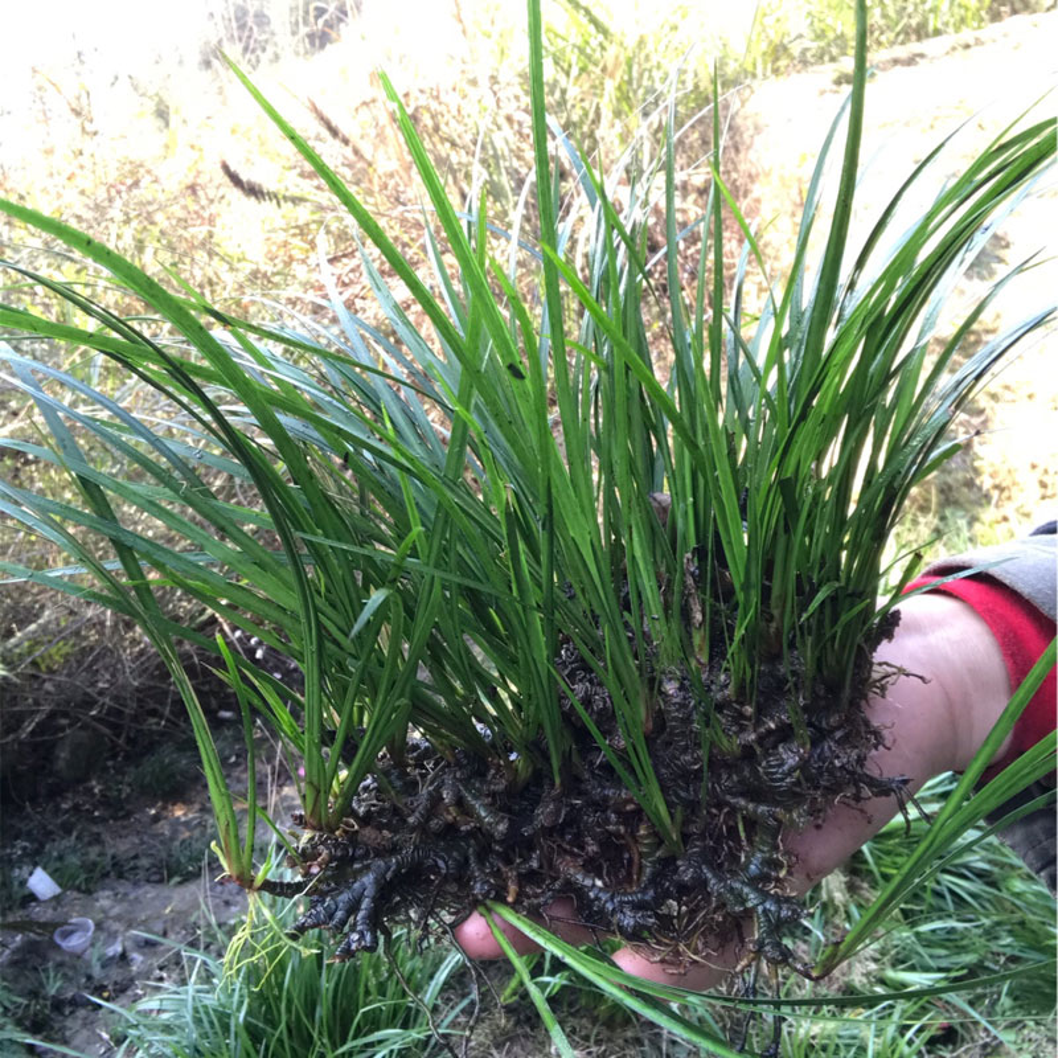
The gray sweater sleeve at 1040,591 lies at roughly 0.423 m from the camera.
